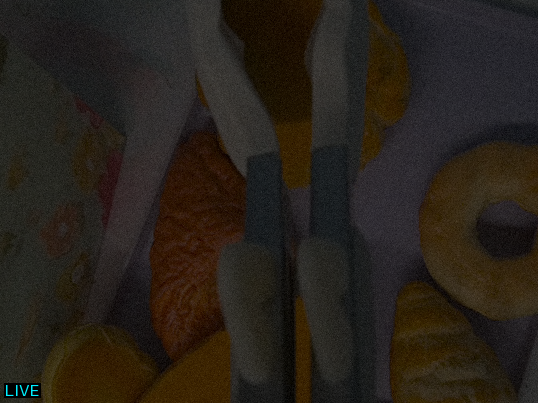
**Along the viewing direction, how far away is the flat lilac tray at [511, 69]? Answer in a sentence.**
The picture puts the flat lilac tray at [511, 69] at a depth of 37.3 centimeters.

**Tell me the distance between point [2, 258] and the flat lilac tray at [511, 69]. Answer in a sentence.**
Between point [2, 258] and the flat lilac tray at [511, 69], the distance is 34.4 centimeters.

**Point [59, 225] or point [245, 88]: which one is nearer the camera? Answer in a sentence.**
Of point [59, 225] and point [245, 88], the one in front from the camera's view is point [245, 88].

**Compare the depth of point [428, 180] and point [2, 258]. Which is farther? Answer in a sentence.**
Comparing point [428, 180] with point [2, 258], the object at greater depth is point [428, 180].

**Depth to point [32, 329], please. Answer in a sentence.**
Point [32, 329] is at a depth of 34.1 centimeters.

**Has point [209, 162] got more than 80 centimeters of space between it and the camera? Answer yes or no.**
no

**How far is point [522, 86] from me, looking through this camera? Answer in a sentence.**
The range from the camera to point [522, 86] is 36.9 centimeters.

